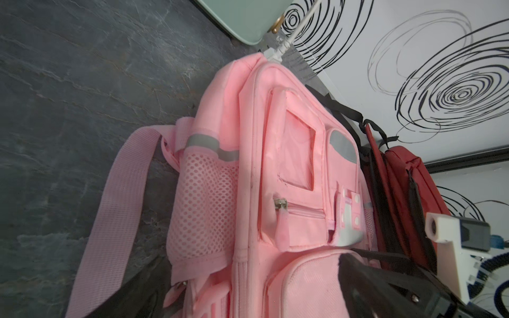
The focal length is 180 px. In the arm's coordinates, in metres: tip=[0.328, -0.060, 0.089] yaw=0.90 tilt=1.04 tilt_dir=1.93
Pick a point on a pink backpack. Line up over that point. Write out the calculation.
Pink backpack: at (273, 210)
Going straight down, the gripper lands at: (221, 255)
Gap right in the image ≈ 0.043 m
Gap up in the image ≈ 0.030 m
Image right, in the arm's axes = (cos(yaw), sin(yaw)) = (cos(0.90), sin(0.90)) = (0.622, 0.783)
Image up, in the arm's axes = (-sin(yaw), cos(yaw)) = (-0.783, 0.622)
Move = gap right × image right + gap up × image up = 0.043 × (0.622, 0.783) + 0.030 × (-0.783, 0.622) = (0.003, 0.052) m
Goal = tip + move = (0.328, -0.060) + (0.003, 0.052) = (0.331, -0.008) m
Length of the move = √(0.003² + 0.052²) = 0.052 m
Lined up before moving (within 0.02 m)? 0.052 ≥ 0.02, so no
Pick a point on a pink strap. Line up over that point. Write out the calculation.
Pink strap: at (98, 282)
Going straight down, the gripper lands at: (221, 255)
Gap right in the image ≈ -0.058 m
Gap up in the image ≈ -0.013 m
Image right, in the arm's axes = (cos(yaw), sin(yaw)) = (cos(0.90), sin(0.90)) = (0.622, 0.783)
Image up, in the arm's axes = (-sin(yaw), cos(yaw)) = (-0.783, 0.622)
Move = gap right × image right + gap up × image up = -0.058 × (0.622, 0.783) + (-0.013) × (-0.783, 0.622) = (-0.026, -0.054) m
Goal = tip + move = (0.328, -0.060) + (-0.026, -0.054) = (0.302, -0.114) m
Length of the move = √((-0.026)² + (-0.054)²) = 0.060 m
Lined up before moving (within 0.02 m)? 0.060 ≥ 0.02, so no
